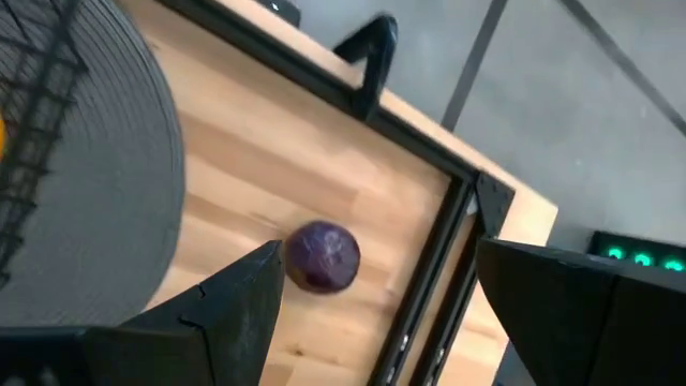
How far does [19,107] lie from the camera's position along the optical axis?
23.6 cm

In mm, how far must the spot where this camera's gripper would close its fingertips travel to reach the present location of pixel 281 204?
224

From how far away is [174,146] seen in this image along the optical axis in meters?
0.278

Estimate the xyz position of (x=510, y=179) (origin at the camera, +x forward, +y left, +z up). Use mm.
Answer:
(449, -208, 19)

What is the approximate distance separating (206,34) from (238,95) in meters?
0.053

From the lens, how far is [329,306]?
1.164ft

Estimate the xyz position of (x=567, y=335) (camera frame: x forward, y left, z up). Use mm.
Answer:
(68, -43, -28)

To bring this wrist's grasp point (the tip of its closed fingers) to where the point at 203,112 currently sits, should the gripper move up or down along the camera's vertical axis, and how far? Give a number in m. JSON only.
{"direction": "up", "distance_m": 0.086}

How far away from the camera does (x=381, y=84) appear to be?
317mm

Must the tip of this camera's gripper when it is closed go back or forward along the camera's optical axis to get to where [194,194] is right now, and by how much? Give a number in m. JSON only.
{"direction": "forward", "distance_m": 0.179}

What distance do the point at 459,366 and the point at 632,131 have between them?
2.181 m

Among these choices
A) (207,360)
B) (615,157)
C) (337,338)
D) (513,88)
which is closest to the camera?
(207,360)

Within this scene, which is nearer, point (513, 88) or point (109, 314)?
point (109, 314)

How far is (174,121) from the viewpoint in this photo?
0.276 meters

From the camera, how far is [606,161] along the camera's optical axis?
1875mm

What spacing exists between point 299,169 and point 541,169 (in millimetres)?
1630

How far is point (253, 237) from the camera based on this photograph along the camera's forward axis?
1.024ft

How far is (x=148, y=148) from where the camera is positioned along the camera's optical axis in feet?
0.886

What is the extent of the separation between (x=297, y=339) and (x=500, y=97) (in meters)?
1.456

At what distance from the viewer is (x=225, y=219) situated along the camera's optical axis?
0.301 metres

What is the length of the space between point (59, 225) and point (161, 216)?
0.067 metres

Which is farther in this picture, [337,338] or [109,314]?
[337,338]

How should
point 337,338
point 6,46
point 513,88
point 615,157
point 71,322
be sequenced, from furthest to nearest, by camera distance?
point 615,157
point 513,88
point 337,338
point 71,322
point 6,46

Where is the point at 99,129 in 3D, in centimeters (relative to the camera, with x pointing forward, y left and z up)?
(25.6, 18.7, 4.8)

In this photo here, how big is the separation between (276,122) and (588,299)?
285 millimetres

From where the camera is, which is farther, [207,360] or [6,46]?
[6,46]

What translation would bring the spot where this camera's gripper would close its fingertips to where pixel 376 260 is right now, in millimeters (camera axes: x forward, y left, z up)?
(261, -18, -52)
